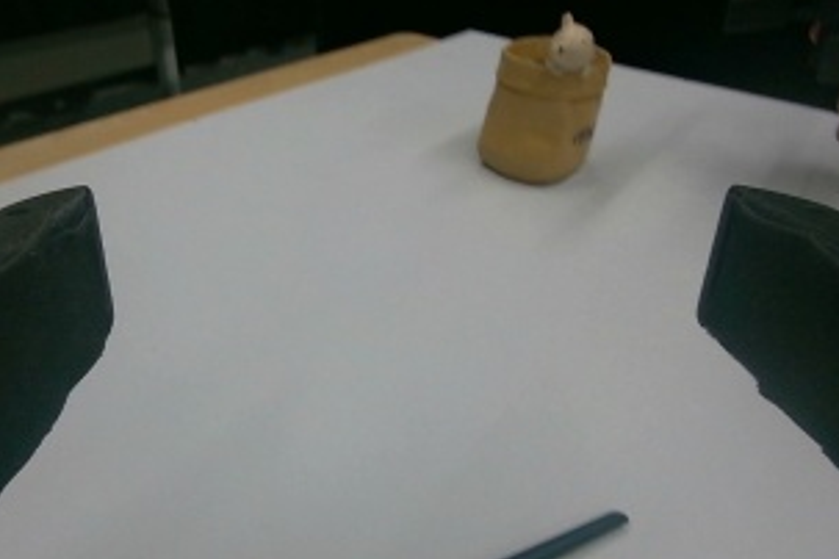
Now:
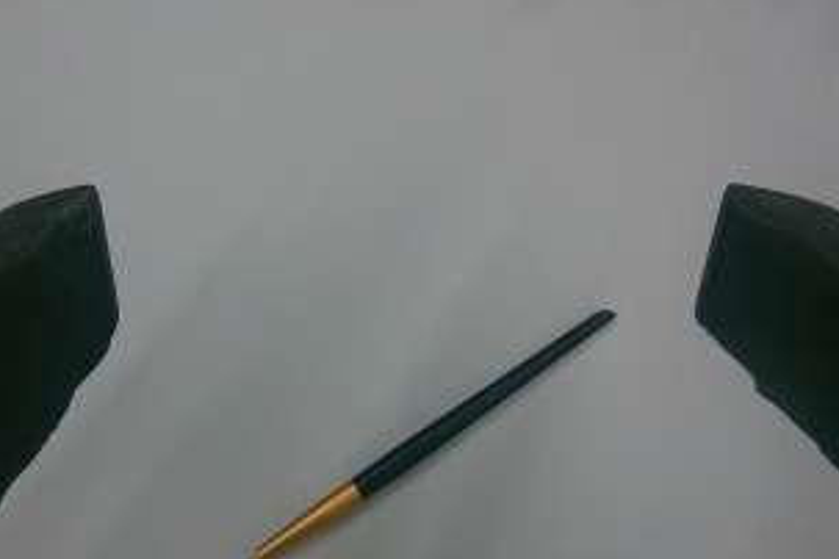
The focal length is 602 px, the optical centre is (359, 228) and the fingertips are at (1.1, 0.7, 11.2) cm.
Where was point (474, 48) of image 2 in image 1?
[503, 266]
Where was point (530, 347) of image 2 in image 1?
[546, 530]
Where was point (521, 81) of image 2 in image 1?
[545, 296]
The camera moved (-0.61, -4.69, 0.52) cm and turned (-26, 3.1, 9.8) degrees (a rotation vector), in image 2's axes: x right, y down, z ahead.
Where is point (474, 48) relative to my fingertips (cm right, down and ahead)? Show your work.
In image 1: (503, 266)
Lens distortion: small
Corrected for the turn = (503, 266) rotated by (26, -3.1, -9.8) degrees = (459, -43)
Parallax in y = -43 − 48 = -91 px
Pixels from centre = -43 − 228 = -271 px
Depth = (focal length × move down − pixels from centre × move ahead) ÷ parallax = (602 × (-4.69) − (-271) × 0.52) ÷ (-91) = (-2823.38 − (-140.92)) ÷ (-91) = -2682.46 ÷ (-91) = 29.5 cm
Right of the camera = (x − centre x) × depth ÷ focal length = (474 − 359) × 29.5 ÷ 602 = 5.6 cm
Down from the camera = (y − centre y) × depth ÷ focal length = (48 − 228) × 29.5 ÷ 602 = -8.8 cm
From the fingertips = (right, down, depth) − fingertips = (5.6, -8.8, 29.5) − (1.1, 0.7, 11.2) = (4.5, -9.5, 18.3) cm
Between the fingers? no
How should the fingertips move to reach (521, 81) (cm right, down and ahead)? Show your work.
In image 1: (545, 296)
Lens distortion: small
Corrected for the turn = (545, 296) rotated by (26, -3.1, -9.8) degrees = (505, -16)
Parallax in y = -16 − 81 = -97 px
Pixels from centre = -16 − 228 = -244 px
Depth = (focal length × move down − pixels from centre × move ahead) ÷ parallax = (602 × (-4.69) − (-244) × 0.52) ÷ (-97) = (-2823.38 − (-126.88)) ÷ (-97) = -2696.5 ÷ (-97) = 27.8 cm
Right of the camera = (x − centre x) × depth ÷ focal length = (521 − 359) × 27.8 ÷ 602 = 7.5 cm
Down from the camera = (y − centre y) × depth ÷ focal length = (81 − 228) × 27.8 ÷ 602 = -6.8 cm
From the fingertips = (right, down, depth) − fingertips = (7.5, -6.8, 27.8) − (1.1, 0.7, 11.2) = (6.4, -7.5, 16.6) cm
Between the fingers? no
